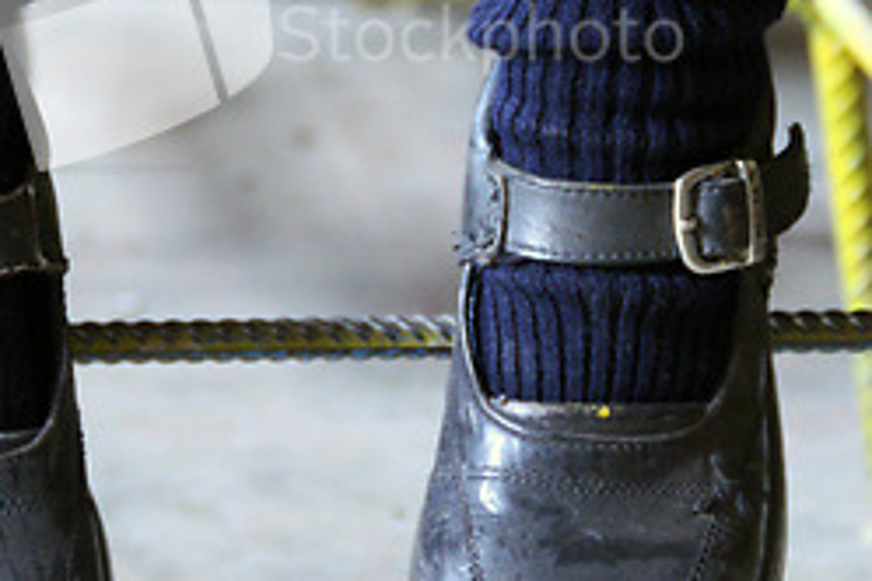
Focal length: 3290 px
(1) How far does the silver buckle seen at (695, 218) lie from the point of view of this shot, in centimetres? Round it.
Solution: about 74 cm
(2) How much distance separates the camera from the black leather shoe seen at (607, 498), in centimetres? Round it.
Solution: about 73 cm
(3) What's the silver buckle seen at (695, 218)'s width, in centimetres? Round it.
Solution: about 2 cm
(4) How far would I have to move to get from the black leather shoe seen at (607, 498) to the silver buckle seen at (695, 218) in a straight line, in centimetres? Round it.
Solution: about 7 cm
